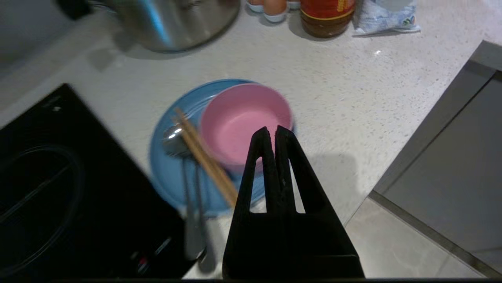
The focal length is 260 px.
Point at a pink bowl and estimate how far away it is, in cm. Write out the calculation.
Pixel: (245, 122)
Opposite edges: (208, 151), (277, 92)
Size in pixels = sqrt((277 - 208)^2 + (151 - 92)^2) = 91 px
Actual size: about 10.9 cm
Depth = focal length * actual size / size in pixels = 260 * 10.9 / 91 = 31.1 cm
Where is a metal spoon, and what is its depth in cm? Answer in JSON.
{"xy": [174, 139], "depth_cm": 33.0}
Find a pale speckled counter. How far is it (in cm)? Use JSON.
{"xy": [353, 98], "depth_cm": 34.4}
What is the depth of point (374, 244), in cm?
103.7
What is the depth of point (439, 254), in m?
0.963
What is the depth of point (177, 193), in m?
0.316
